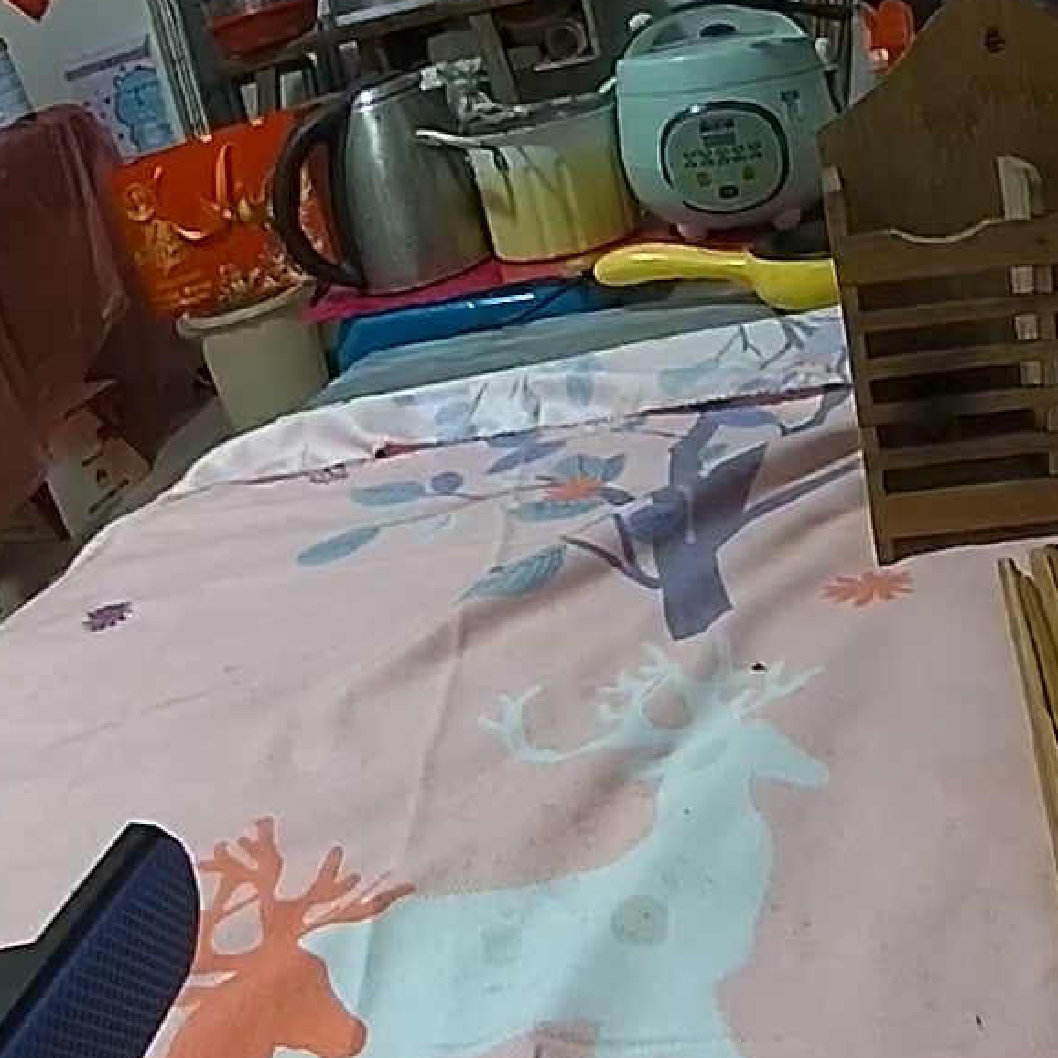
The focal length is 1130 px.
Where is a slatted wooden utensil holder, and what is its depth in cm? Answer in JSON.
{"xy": [1024, 224], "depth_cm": 35.3}
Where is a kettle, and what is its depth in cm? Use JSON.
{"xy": [403, 207], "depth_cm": 108.9}
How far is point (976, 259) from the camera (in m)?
0.359
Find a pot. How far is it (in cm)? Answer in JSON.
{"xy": [546, 165], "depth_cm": 105.2}
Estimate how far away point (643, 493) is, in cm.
49.4
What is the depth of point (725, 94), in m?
0.960
